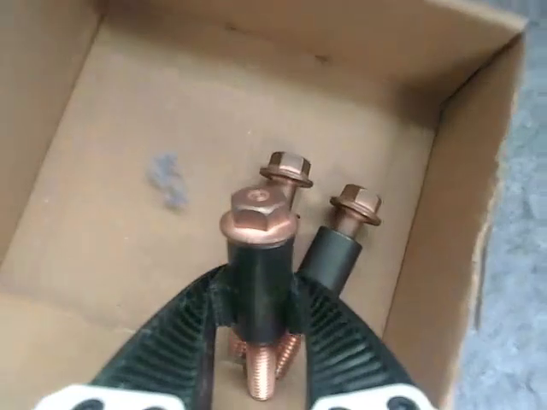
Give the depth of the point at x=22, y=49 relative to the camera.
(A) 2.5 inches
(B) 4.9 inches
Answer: B
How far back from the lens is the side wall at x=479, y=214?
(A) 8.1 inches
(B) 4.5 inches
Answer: B
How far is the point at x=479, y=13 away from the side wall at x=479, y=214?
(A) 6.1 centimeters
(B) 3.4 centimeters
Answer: A
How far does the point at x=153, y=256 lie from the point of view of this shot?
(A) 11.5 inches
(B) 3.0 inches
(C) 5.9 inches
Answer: C
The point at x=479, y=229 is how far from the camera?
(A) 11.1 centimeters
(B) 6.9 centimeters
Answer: A
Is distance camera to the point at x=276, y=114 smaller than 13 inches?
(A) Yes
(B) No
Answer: A
